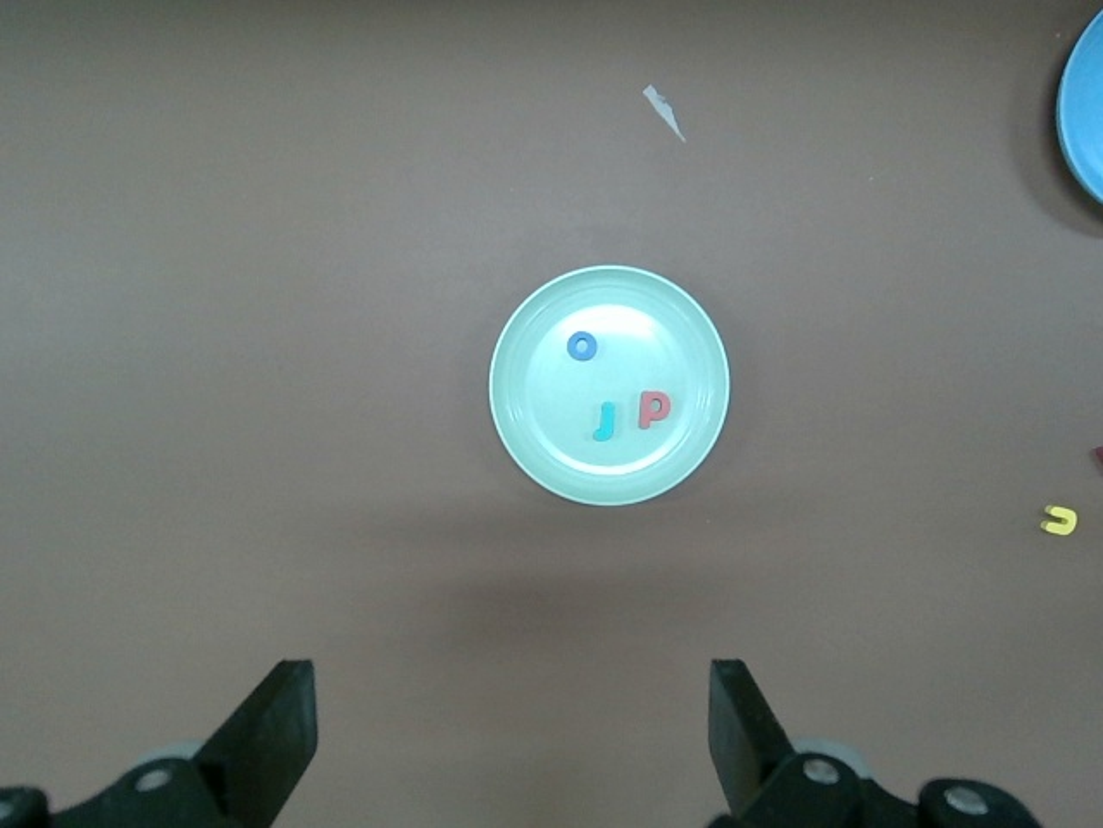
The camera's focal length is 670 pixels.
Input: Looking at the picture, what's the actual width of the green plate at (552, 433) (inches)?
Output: 7.8
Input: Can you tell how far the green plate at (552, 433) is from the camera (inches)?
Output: 22.6
